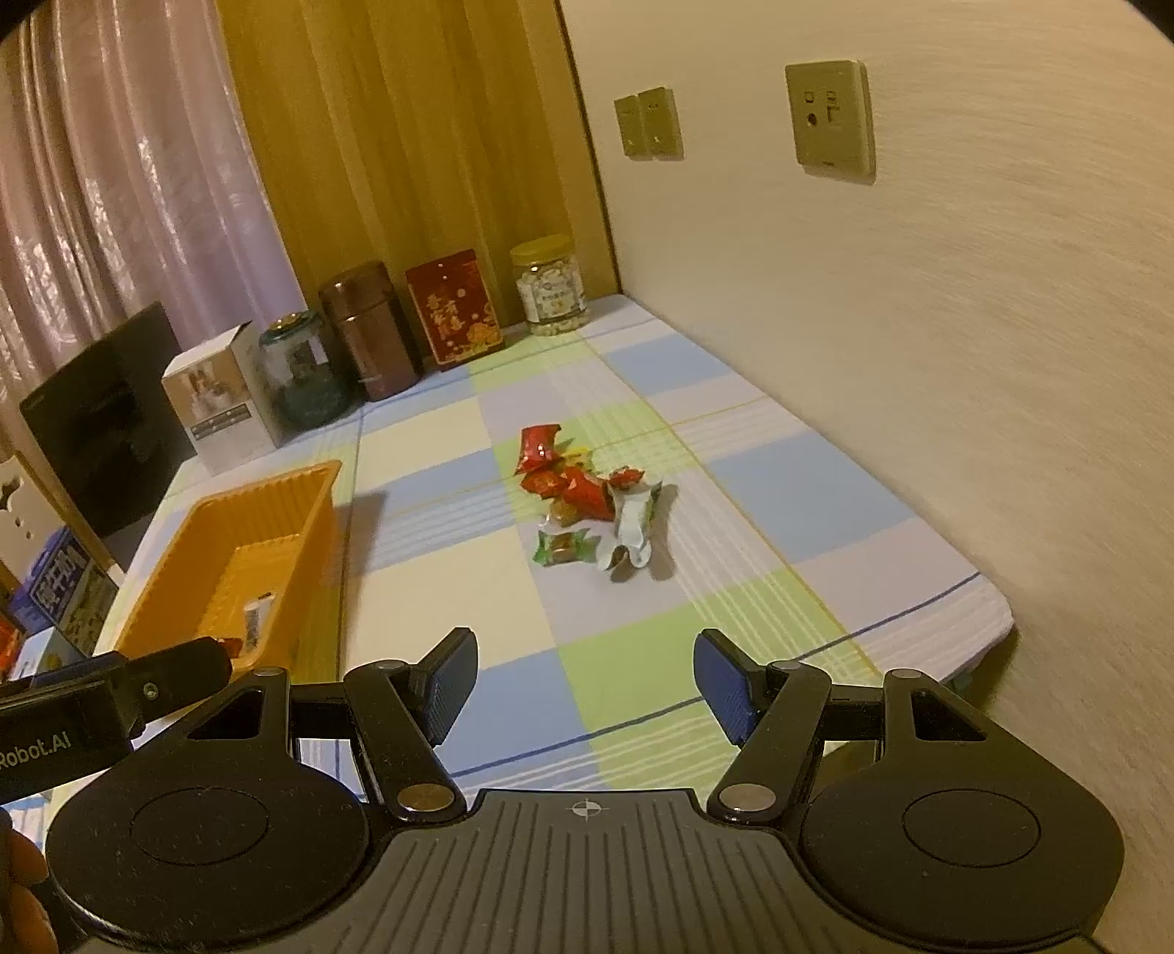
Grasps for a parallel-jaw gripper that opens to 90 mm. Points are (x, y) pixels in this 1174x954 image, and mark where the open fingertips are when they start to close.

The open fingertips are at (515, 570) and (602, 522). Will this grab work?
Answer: No

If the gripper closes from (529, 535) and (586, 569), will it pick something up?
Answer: Yes

